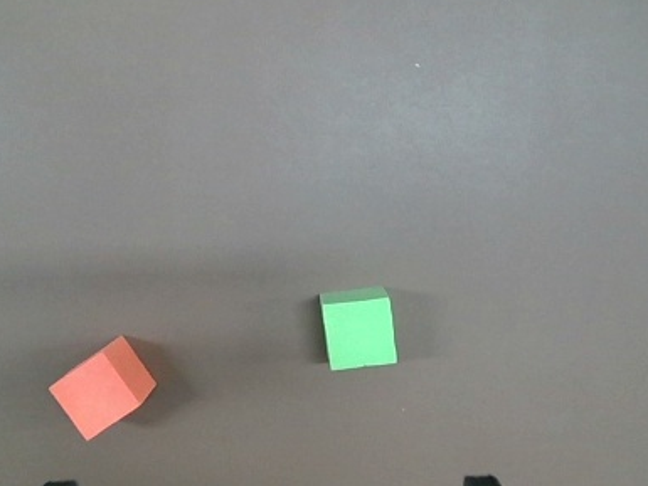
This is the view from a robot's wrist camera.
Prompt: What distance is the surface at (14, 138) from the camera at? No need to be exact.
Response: 604 mm

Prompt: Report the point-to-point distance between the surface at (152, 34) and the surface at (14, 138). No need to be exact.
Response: 162 mm

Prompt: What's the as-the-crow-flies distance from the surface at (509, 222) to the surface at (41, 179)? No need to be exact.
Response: 441 mm

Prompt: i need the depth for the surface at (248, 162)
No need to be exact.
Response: 606 mm

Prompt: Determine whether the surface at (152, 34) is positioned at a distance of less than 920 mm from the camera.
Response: Yep

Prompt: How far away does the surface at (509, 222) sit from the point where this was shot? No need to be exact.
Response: 612 mm

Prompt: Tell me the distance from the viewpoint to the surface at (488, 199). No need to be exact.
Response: 610 mm

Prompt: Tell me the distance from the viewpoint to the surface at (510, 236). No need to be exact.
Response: 613 mm

